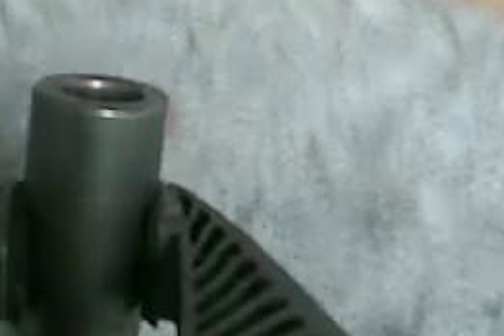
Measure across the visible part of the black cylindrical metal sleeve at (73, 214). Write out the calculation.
Real span ≈ 1.7 cm
Opposite edges: (22, 208), (145, 223)
Span in pixels = √((145 - 22)² + (223 - 208)²) = 124 px
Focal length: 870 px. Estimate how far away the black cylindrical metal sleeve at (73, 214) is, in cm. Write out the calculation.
Distance from the camera = focal length × real span / span in pixels = 870 × 1.7 / 124 = 11.9 cm
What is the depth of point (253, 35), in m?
0.235
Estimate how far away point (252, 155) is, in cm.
21.5
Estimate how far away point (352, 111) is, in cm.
22.2
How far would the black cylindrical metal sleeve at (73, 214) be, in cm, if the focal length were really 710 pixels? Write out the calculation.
Distance from the camera = focal length × real span / span in pixels = 710 × 1.7 / 124 = 9.7 cm
